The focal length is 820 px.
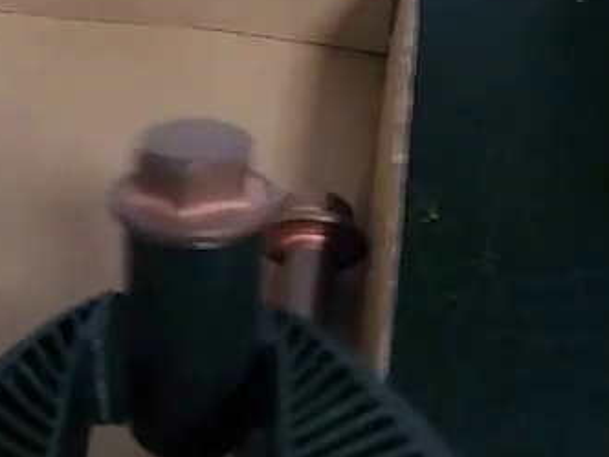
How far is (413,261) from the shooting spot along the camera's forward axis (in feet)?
0.585

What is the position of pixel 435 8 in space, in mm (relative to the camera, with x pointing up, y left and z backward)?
(59, -35, -223)

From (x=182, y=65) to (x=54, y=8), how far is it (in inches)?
1.52

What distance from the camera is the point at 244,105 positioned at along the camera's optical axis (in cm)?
19.2

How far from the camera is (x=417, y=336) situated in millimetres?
169

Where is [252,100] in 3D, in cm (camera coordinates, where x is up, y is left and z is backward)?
(3.0, 1.2, -19.3)

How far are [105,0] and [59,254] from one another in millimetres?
71

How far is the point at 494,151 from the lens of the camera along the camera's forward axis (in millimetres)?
196

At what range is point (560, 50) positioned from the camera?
21.3cm

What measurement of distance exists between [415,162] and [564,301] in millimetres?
43

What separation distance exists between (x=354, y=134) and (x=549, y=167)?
44mm

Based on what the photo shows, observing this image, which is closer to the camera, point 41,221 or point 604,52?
point 41,221

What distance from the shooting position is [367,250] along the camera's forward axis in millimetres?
158

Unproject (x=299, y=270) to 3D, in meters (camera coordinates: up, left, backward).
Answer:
(-0.008, 0.001, -0.152)

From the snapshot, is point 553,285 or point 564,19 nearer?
point 553,285

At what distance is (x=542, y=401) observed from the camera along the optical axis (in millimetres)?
163

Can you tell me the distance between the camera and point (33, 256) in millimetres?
167

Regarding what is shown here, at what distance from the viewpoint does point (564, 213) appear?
186 mm

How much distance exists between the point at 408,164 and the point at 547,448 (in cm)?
6.6

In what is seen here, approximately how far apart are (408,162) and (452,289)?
0.104 ft
